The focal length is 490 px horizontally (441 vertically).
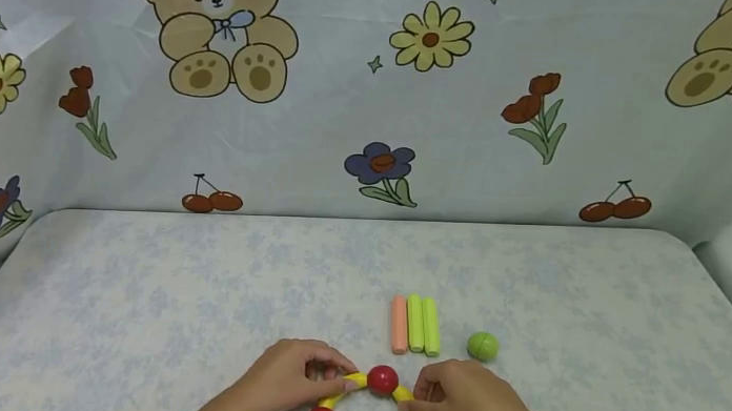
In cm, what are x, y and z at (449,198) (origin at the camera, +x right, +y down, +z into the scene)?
(12.5, -1.1, 77.2)

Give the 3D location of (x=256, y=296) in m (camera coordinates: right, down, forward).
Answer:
(-0.148, 0.137, 0.654)

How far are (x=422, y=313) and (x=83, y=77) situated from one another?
0.570 meters

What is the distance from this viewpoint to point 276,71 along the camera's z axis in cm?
61.6

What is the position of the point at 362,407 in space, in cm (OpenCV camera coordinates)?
(-0.4, 24.7, 54.2)

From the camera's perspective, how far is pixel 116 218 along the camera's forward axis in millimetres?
756

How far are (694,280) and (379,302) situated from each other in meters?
0.431

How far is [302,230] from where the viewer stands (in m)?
0.754

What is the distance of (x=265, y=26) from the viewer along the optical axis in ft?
1.916

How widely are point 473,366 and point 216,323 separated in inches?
12.48

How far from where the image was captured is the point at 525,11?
554 millimetres

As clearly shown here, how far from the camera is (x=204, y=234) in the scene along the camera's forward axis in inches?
29.06

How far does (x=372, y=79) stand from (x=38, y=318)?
550 millimetres

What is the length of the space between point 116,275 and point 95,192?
0.566 ft

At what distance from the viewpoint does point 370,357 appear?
0.590 m

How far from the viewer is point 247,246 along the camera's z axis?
723mm

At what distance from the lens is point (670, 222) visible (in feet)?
2.605

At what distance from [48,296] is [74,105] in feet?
0.972
